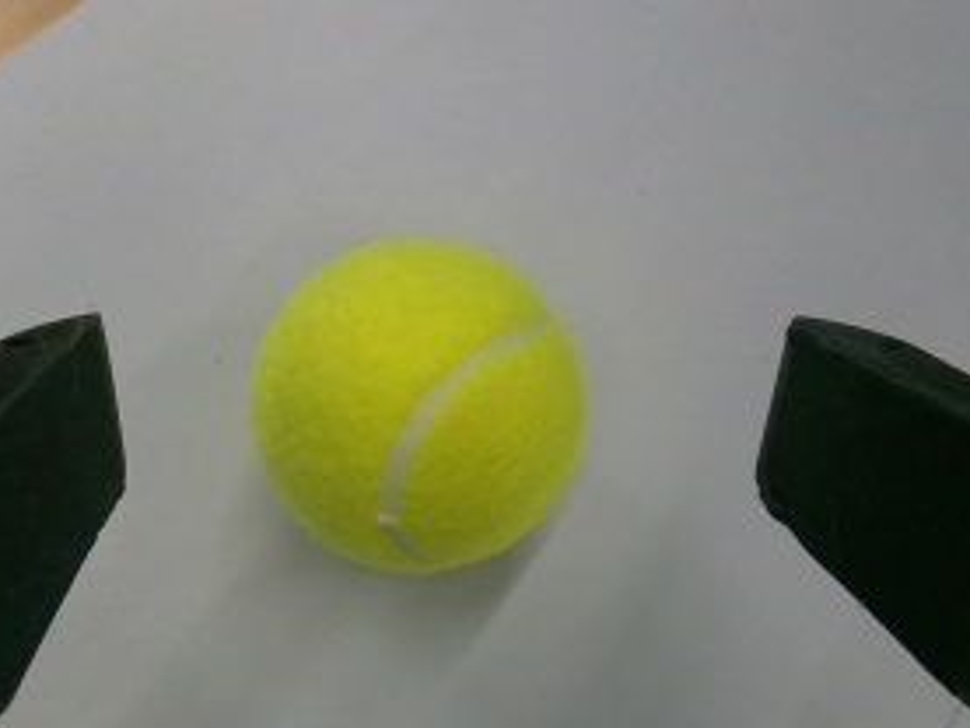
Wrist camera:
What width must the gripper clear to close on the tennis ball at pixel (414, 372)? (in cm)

around 6.0 centimeters

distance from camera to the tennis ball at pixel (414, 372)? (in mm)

around 125 millimeters

